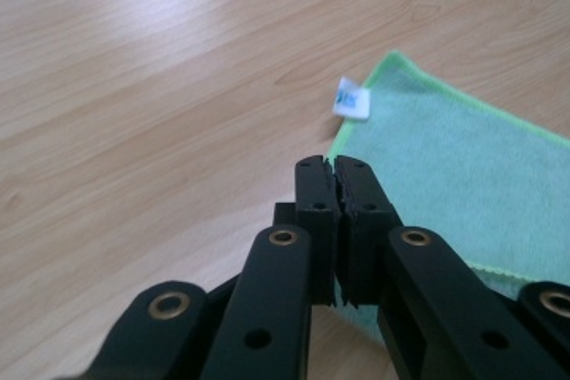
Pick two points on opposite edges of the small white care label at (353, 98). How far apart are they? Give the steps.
Physical size ≈ 2.0 cm
Edge pixels: (350, 117), (356, 86)
Size in pixels = √((356 - 350)² + (117 - 86)²) = 32 px
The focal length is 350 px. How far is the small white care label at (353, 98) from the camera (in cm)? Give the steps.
Depth = focal length × physical size / size in pixels = 350 × 2.0 / 32 = 21.9 cm
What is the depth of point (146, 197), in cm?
18.2
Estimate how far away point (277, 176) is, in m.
0.195
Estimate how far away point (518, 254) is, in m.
0.189
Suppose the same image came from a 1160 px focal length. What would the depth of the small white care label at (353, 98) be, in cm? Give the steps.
Depth = focal length × physical size / size in pixels = 1160 × 2.0 / 32 = 72.5 cm
